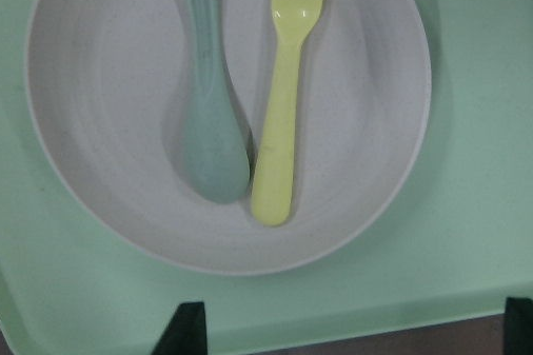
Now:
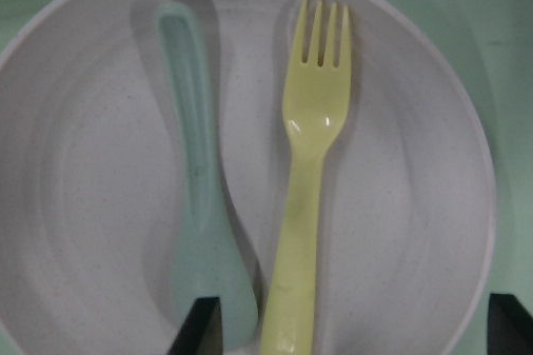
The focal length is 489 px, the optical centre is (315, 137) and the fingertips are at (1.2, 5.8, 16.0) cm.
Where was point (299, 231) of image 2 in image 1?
[282, 102]
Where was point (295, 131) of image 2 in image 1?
[280, 23]
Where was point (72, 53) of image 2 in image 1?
out of view
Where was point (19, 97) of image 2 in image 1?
out of view
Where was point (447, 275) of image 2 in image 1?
[395, 140]
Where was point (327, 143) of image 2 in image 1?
[304, 34]
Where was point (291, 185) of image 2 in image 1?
[276, 66]
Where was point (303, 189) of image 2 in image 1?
[286, 69]
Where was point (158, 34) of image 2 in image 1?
out of view
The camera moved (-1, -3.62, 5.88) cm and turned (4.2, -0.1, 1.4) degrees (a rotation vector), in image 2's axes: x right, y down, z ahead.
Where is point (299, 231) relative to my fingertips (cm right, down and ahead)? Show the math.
Same point in image 1: (282, 102)
Lens distortion: small
Corrected for the turn = (282, 102) rotated by (-4.2, 0.1, -1.4) degrees = (283, 139)
Parallax in y = 139 − 231 = -92 px
Pixels from centre = 139 − 137 = 2 px
Depth = (focal length × move down − pixels from centre × move ahead) / parallax = (489 × (-3.62) − 2 × 5.88) / (-92) = (-1770.18 − 11.76) / (-92) = -1781.94 / (-92) = 19.4 cm
Right of the camera = (x − centre x) × depth / focal length = (299 − 315) × 19.4 / 489 = -0.6 cm
Down from the camera = (y − centre y) × depth / focal length = (231 − 137) × 19.4 / 489 = 3.7 cm
From the fingertips = (right, down, depth) − fingertips = (-0.6, 3.7, 19.4) − (1.2, 5.8, 16.0) = (-1.8, -2.1, 3.4) cm
Between the fingers? no
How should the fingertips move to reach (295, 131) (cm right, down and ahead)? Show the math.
Same point in image 1: (280, 23)
Lens distortion: small
Corrected for the turn = (280, 23) rotated by (-4.2, 0.1, -1.4) degrees = (279, 61)
Parallax in y = 61 − 131 = -70 px
Pixels from centre = 61 − 137 = -76 px
Depth = (focal length × move down − pixels from centre × move ahead) / parallax = (489 × (-3.62) − (-76) × 5.88) / (-70) = (-1770.18 − (-446.88)) / (-70) = -1323.3 / (-70) = 18.9 cm
Right of the camera = (x − centre x) × depth / focal length = (295 − 315) × 18.9 / 489 = -0.8 cm
Down from the camera = (y − centre y) × depth / focal length = (131 − 137) × 18.9 / 489 = -0.2 cm
From the fingertips = (right, down, depth) − fingertips = (-0.8, -0.2, 18.9) − (1.2, 5.8, 16.0) = (-2.0, -6.0, 2.9) cm
Between the fingers? no
